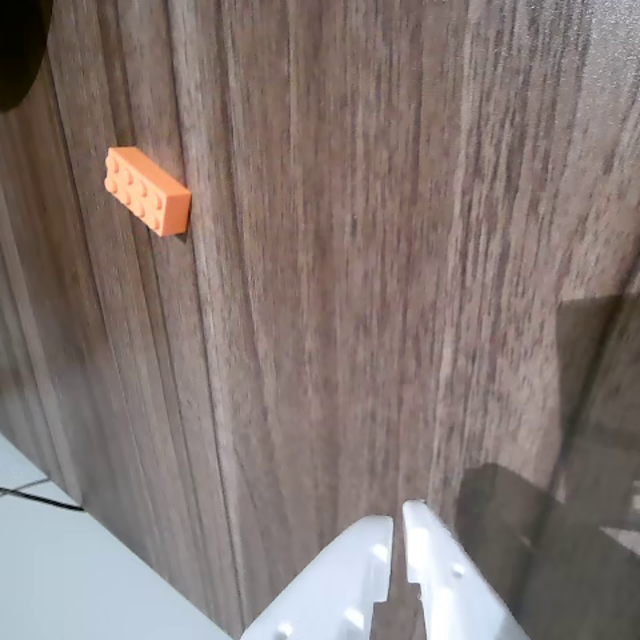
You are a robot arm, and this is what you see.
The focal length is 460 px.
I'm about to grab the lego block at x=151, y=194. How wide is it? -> 1.8 centimetres
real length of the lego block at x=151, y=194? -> 3.7 centimetres
